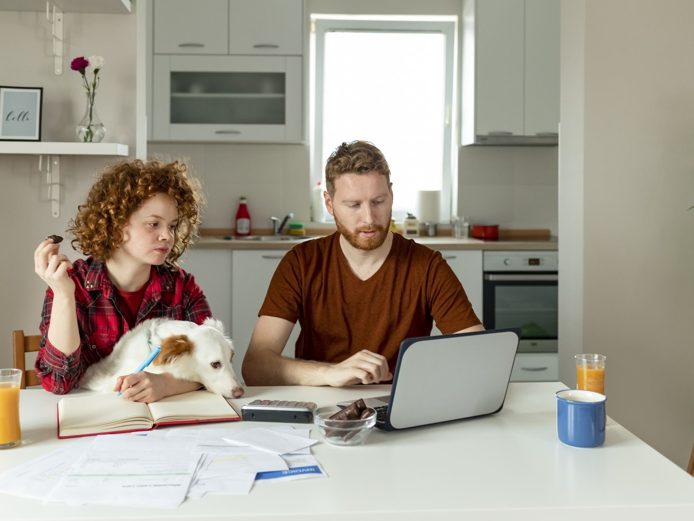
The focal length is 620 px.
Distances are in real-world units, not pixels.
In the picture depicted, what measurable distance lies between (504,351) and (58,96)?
5.95 ft

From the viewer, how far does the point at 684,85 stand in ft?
7.27

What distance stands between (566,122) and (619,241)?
1.54 ft

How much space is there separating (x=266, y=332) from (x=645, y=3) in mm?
1719

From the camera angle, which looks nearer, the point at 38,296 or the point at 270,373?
the point at 270,373

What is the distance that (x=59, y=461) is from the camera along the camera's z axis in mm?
976

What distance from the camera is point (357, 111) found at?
13.5 feet

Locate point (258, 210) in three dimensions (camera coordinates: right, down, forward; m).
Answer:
(-0.57, -0.32, 4.01)

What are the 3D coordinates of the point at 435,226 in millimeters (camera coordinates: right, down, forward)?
(575, -219, 4079)

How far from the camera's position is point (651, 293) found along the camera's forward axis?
2.26 metres

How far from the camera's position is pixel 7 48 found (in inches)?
85.2

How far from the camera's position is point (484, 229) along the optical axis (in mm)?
3873

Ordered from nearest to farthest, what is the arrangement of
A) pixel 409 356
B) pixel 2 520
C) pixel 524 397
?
pixel 2 520, pixel 409 356, pixel 524 397

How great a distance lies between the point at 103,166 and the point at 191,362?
3.90 ft

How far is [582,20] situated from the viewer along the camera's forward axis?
2168mm

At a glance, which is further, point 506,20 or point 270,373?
point 506,20

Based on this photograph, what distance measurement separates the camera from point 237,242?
3.37 metres

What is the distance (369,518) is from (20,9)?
2.14 meters

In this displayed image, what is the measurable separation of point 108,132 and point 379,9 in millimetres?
2332

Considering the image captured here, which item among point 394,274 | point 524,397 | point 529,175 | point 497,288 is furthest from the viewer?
point 529,175

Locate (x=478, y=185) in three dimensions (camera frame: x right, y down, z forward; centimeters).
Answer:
(85, -49, 409)

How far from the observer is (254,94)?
3.68 m
